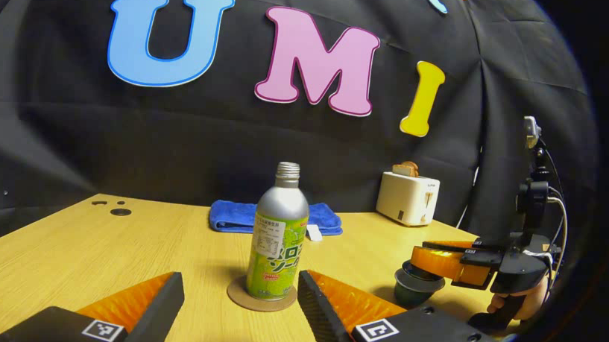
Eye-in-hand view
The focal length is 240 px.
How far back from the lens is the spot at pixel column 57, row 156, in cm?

32.9 centimeters.

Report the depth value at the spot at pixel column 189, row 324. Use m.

0.161 meters.

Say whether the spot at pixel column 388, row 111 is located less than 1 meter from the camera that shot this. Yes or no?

Yes.

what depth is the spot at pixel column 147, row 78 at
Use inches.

15.1 inches.

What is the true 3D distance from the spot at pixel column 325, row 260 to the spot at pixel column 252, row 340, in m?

0.222 meters.

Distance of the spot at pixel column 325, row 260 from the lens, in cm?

37.0 centimeters.

